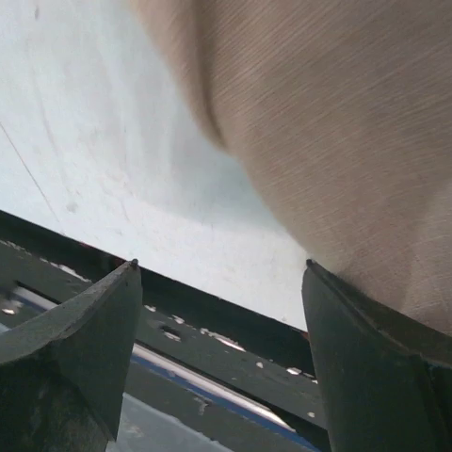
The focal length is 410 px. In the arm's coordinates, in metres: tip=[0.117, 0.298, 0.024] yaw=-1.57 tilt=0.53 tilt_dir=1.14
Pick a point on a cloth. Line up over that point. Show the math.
Cloth: at (438, 141)
Going straight down, the gripper lands at: (242, 246)
Error right in the picture ≈ 0.054 m
Error up in the picture ≈ 0.061 m
Picture right, in the arm's axes = (cos(yaw), sin(yaw)) = (cos(-1.57), sin(-1.57)) = (0.001, -1.000)
Picture up, in the arm's axes = (-sin(yaw), cos(yaw)) = (1.000, 0.001)
Move = error right × picture right + error up × picture up = 0.054 × (0.001, -1.000) + 0.061 × (1.000, 0.001) = (0.061, -0.054) m
Goal = tip + move = (0.117, 0.298) + (0.061, -0.054) = (0.178, 0.244) m
Distance to move = √(0.061² + (-0.054)²) = 0.081 m
Lined up already (within 0.02 m)? 0.081 ≥ 0.02, so no
